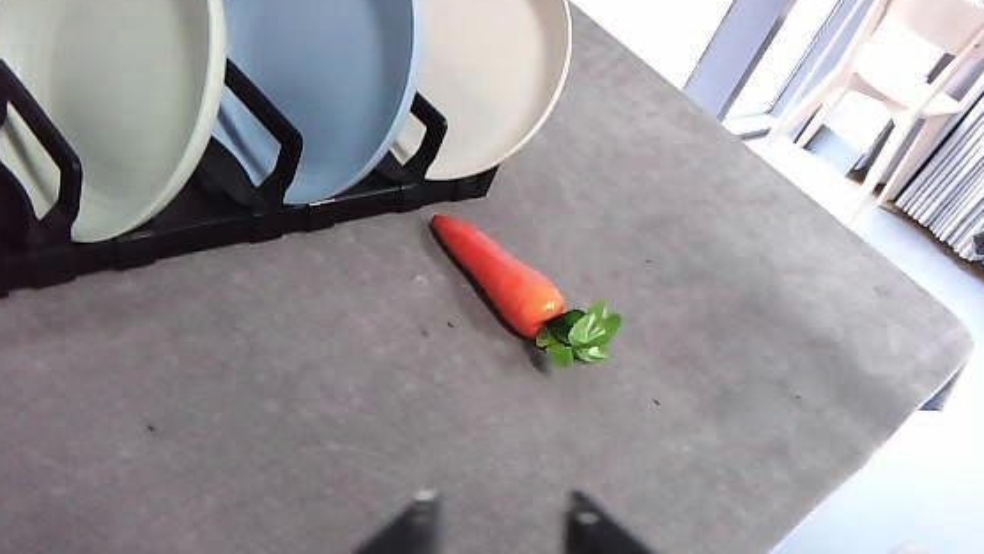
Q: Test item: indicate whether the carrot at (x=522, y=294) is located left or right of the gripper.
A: right
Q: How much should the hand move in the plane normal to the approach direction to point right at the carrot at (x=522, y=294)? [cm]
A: right: 1.4, down: 8.6
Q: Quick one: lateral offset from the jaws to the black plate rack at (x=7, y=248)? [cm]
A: left: 26.9
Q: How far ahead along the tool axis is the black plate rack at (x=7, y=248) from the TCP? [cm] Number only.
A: 31.7
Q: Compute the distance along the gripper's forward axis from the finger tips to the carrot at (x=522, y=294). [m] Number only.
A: 0.434
